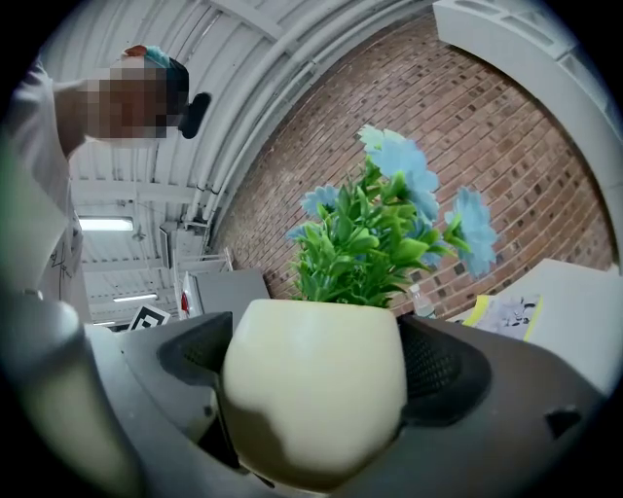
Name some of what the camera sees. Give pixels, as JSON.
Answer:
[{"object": "cream pot", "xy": [314, 384]}]

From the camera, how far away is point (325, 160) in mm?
417

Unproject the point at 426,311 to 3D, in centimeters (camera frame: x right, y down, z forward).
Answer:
(19.8, 11.4, 20.4)

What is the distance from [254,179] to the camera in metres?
0.659

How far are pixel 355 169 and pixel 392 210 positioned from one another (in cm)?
33.6

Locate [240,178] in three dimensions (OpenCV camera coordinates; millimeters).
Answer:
(-367, -350, 678)

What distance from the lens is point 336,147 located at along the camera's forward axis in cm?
36.7

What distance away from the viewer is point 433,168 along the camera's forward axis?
20.9cm

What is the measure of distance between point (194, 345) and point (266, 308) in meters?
0.038

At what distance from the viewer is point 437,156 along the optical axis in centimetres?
19.4

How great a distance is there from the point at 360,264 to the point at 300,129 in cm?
57.2

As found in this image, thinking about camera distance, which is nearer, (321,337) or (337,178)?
(321,337)

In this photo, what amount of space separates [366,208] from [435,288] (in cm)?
32.0

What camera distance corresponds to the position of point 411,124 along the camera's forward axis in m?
0.202

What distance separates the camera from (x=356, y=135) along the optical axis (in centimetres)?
30.5

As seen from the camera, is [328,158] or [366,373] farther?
[328,158]

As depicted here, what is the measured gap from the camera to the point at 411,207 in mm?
73

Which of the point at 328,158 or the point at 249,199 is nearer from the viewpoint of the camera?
the point at 328,158
